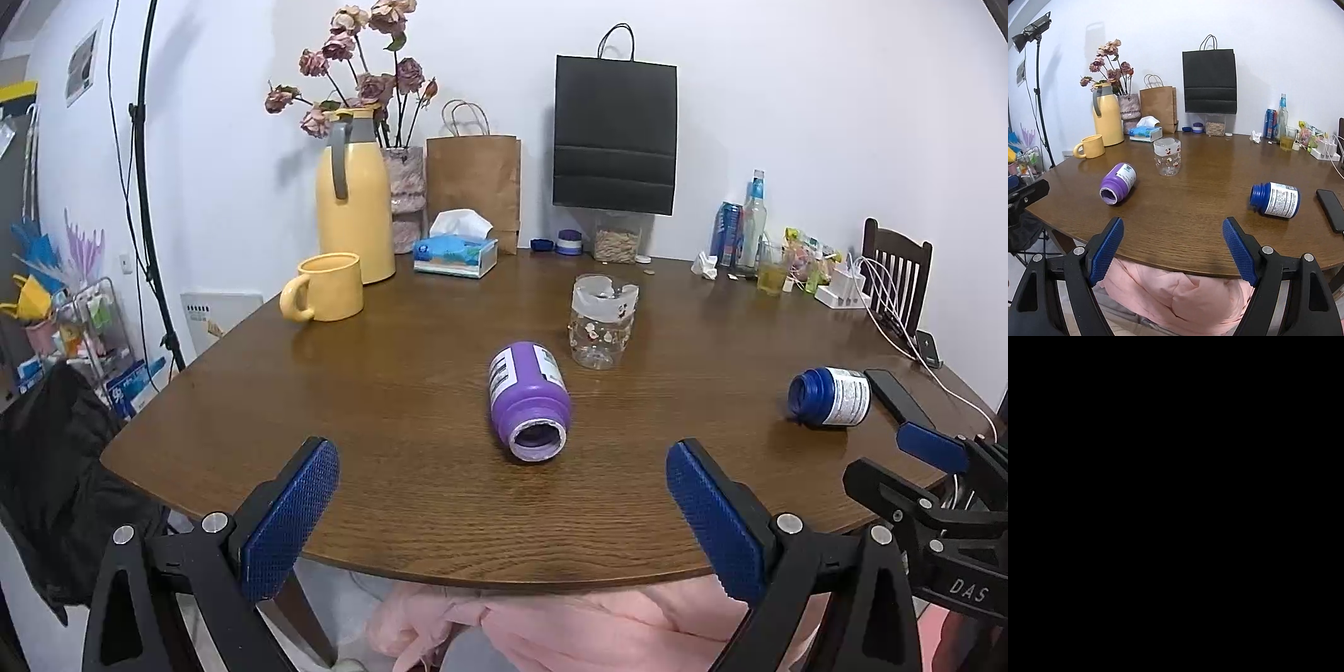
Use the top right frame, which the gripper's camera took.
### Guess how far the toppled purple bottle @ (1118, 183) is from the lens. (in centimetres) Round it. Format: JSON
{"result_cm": 31}

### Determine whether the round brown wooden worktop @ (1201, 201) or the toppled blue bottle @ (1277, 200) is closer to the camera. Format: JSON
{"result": "toppled blue bottle"}

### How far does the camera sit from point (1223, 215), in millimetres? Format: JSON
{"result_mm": 286}

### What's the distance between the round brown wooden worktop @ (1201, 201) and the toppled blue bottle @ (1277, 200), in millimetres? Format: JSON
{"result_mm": 155}

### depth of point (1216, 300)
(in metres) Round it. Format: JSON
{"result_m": 0.15}

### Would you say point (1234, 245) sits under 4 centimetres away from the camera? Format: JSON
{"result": false}

